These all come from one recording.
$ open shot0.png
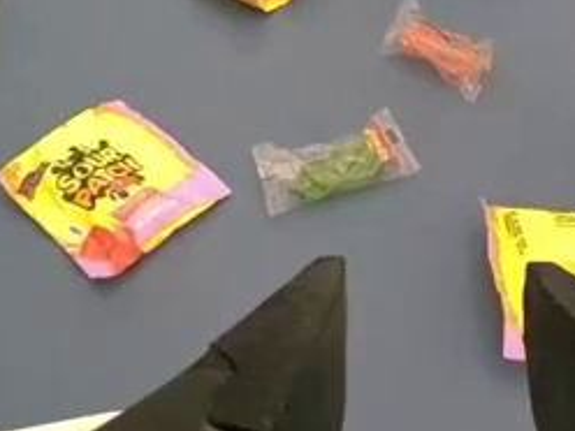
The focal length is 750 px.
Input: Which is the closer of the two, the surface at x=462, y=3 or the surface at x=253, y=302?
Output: The surface at x=253, y=302
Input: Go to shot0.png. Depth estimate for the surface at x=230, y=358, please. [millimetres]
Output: 75 millimetres
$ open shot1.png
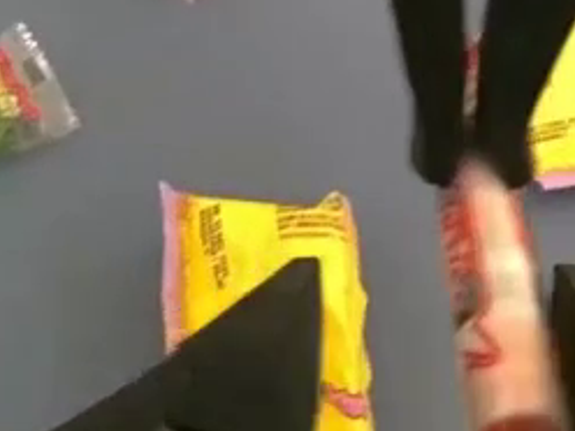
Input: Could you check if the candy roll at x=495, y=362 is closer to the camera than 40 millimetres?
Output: No
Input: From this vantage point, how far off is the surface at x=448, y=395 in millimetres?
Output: 215 millimetres
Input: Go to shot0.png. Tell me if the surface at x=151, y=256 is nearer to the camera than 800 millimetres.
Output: Yes
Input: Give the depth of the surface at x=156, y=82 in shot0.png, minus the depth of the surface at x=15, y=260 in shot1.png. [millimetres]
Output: 190 millimetres
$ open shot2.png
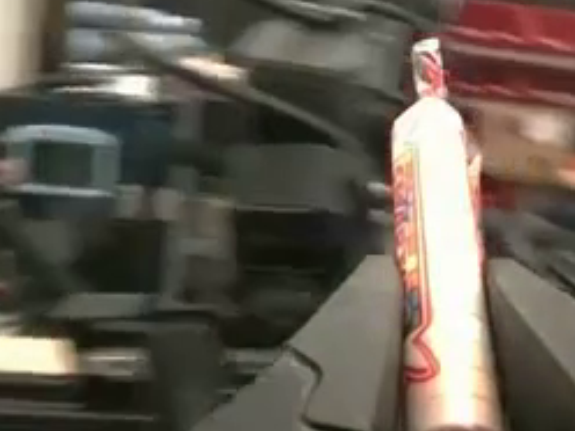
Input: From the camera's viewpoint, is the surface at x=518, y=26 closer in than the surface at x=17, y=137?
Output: No
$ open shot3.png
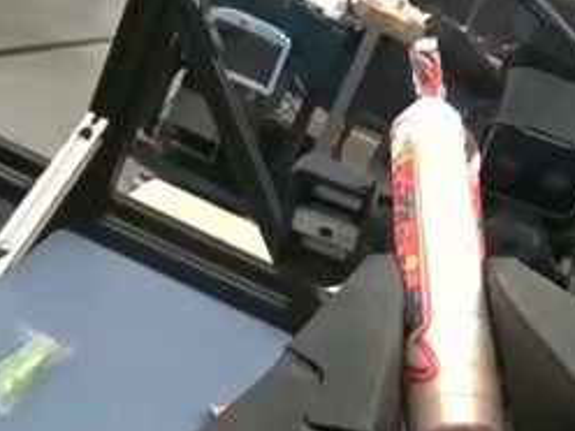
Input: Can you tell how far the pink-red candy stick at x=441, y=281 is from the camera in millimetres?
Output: 98 millimetres
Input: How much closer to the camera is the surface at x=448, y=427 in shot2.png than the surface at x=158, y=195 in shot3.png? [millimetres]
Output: 713 millimetres
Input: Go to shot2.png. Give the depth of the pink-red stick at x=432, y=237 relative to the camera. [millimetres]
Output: 104 millimetres
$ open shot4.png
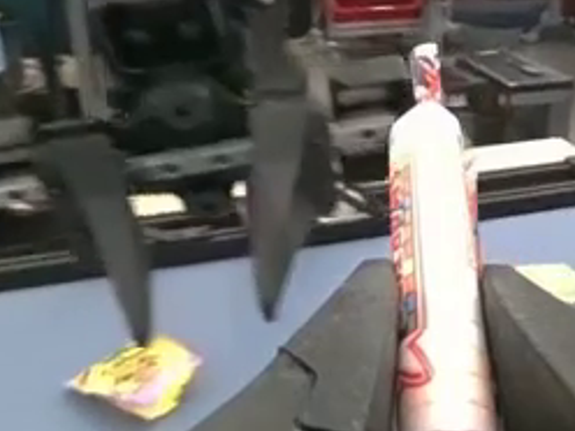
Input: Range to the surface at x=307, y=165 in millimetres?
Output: 283 millimetres
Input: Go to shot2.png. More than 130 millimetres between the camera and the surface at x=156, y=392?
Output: Yes
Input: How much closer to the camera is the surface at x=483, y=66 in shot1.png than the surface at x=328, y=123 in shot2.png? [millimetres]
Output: 215 millimetres
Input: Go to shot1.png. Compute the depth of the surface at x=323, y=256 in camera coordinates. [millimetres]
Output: 201 millimetres
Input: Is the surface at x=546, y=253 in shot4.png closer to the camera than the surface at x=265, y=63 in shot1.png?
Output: No
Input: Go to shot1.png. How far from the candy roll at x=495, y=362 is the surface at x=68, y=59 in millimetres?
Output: 200 millimetres
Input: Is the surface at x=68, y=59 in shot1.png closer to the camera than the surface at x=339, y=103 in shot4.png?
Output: Yes
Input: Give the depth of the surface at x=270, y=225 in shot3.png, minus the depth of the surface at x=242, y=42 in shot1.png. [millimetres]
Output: 386 millimetres
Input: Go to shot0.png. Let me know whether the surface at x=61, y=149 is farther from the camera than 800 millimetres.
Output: No
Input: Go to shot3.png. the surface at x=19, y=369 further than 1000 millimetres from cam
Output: No
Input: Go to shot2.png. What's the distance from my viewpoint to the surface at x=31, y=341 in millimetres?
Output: 810 millimetres
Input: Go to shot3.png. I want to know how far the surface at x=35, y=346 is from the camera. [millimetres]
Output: 506 millimetres
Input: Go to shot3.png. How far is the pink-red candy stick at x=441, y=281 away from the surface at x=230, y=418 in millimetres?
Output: 42 millimetres
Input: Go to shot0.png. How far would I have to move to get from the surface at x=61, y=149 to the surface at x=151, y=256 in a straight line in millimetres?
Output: 72 millimetres
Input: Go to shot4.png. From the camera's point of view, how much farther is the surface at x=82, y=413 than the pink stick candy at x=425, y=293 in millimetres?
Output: 399 millimetres
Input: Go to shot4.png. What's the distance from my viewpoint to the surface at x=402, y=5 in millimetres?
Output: 4065 millimetres
